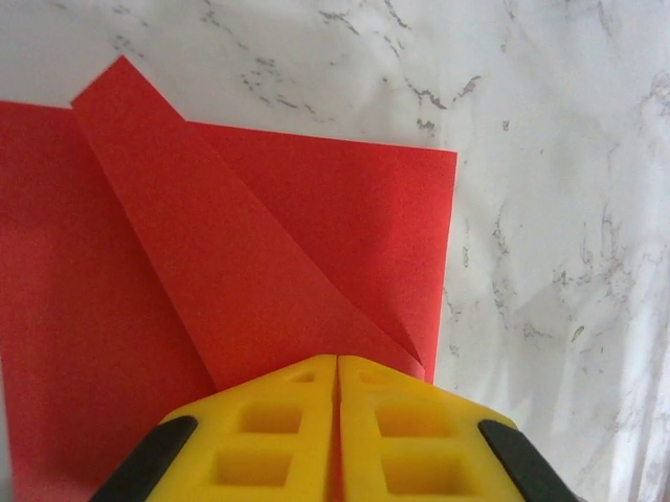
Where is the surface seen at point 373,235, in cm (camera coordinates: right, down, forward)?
(0.9, -0.3, 9.5)

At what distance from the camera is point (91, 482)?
6.5 centimetres

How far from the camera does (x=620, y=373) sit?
10.53 inches

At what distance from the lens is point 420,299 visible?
0.362 feet

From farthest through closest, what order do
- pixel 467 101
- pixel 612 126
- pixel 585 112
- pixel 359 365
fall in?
pixel 612 126
pixel 585 112
pixel 467 101
pixel 359 365

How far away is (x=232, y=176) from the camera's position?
0.070m

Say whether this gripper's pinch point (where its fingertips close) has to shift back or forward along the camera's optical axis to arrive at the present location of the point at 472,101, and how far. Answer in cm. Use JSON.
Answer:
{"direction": "forward", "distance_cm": 1.8}

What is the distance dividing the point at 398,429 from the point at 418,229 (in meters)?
0.050

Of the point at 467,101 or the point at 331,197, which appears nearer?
the point at 331,197

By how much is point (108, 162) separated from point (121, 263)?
0.60 inches

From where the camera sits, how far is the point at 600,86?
0.557 ft

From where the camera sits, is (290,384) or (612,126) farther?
(612,126)

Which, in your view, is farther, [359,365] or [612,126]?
[612,126]

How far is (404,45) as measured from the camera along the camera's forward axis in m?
0.093

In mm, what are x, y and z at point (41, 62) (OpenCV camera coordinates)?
(-38, -24, 52)

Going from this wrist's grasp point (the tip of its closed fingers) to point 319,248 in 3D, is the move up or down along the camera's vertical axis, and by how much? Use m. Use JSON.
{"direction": "up", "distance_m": 0.030}

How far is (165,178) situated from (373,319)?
2.30 inches

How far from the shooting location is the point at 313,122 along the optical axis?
8.1cm

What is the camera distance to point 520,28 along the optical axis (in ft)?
0.404

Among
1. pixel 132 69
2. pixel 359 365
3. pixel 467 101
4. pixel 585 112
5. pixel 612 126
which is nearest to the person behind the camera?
pixel 132 69

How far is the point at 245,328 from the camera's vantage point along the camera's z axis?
0.077 metres

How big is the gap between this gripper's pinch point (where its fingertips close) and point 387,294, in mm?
23

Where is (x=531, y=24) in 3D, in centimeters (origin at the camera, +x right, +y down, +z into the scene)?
(6.2, -7.0, 12.7)

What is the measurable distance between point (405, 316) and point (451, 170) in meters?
0.041

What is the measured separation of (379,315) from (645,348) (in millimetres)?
306

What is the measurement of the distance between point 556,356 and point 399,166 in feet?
0.470

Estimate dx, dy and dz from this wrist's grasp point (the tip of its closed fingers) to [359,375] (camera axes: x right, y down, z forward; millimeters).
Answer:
(4, -5, -16)
